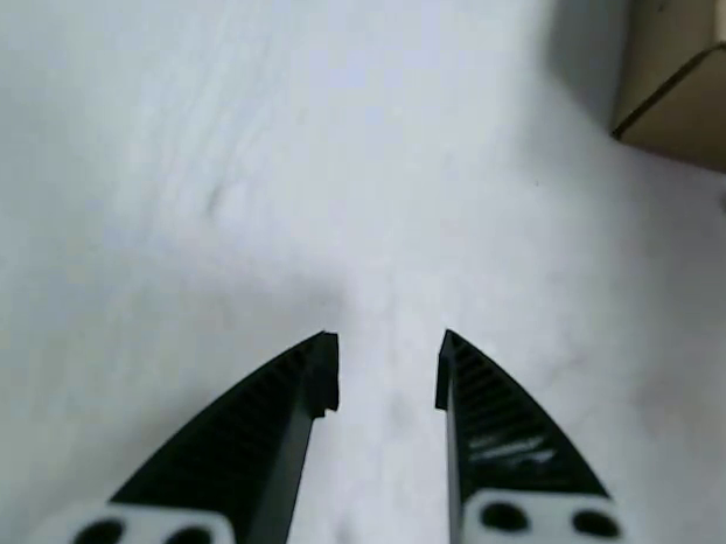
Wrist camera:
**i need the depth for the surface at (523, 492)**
Approximately 0.080m.

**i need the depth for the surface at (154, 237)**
Approximately 0.167m.

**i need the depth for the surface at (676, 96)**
Approximately 0.160m.

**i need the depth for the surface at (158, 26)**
Approximately 0.188m.

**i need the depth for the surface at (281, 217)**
Approximately 0.173m.

